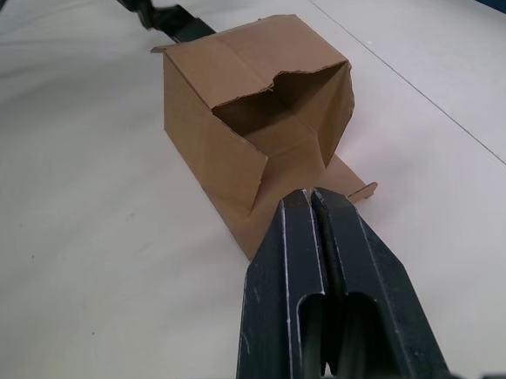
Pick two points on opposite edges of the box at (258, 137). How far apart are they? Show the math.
Real size ≈ 12.5 cm
Edges: (184, 158), (351, 112)
Size in the image = √((351 - 184)² + (158 - 112)²) = 173 px
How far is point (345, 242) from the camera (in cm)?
6.7
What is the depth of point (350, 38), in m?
0.388
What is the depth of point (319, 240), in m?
0.071
